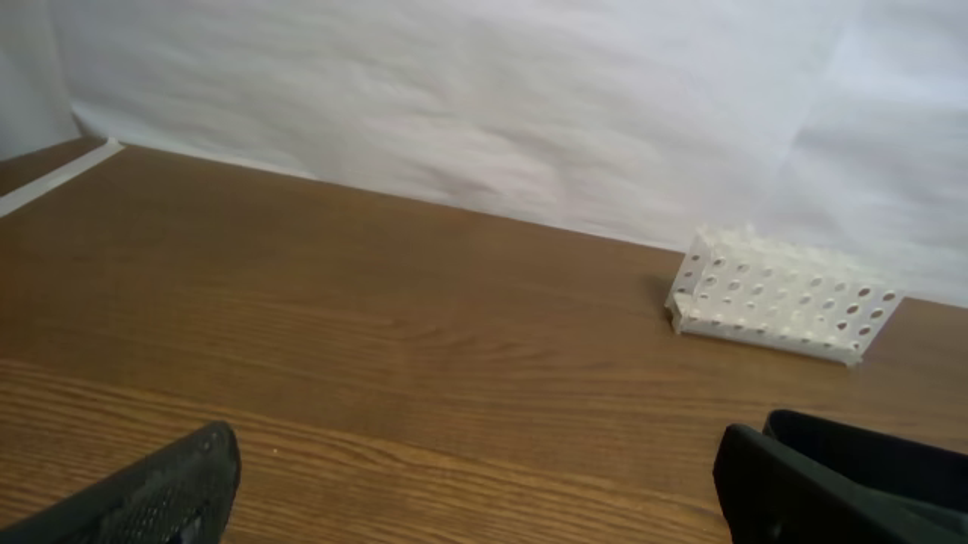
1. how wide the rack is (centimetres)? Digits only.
10.0
